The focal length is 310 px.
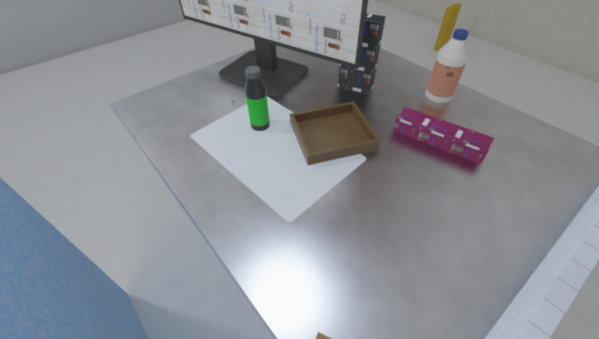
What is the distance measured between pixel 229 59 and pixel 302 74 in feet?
0.816

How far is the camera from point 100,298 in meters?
0.939

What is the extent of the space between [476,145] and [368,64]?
1.013 feet

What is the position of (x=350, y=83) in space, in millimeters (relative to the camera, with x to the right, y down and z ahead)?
(132, -224, 820)

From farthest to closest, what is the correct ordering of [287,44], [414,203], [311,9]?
1. [287,44]
2. [311,9]
3. [414,203]

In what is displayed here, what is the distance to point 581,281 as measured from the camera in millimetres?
334

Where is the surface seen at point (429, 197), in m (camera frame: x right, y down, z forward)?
(0.246, 0.053, 0.592)

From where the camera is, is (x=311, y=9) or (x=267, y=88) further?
(x=267, y=88)

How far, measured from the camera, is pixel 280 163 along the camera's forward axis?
0.660m

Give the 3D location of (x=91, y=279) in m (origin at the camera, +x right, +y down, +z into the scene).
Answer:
(-0.641, 0.341, 0.962)

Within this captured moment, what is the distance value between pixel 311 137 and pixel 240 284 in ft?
1.170

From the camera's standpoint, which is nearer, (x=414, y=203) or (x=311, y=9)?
(x=414, y=203)

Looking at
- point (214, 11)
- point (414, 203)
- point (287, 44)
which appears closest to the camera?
point (414, 203)

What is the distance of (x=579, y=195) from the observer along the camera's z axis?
1.930 feet

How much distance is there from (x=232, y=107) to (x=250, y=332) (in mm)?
882

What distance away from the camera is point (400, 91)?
830 millimetres

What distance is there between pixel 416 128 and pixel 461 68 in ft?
0.634

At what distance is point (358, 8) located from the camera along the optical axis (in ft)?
2.078

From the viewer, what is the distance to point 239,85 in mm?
865

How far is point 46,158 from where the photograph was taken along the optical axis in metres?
1.872

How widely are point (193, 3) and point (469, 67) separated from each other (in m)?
2.306

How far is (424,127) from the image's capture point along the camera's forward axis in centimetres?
67.4

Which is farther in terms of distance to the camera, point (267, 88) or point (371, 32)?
point (267, 88)
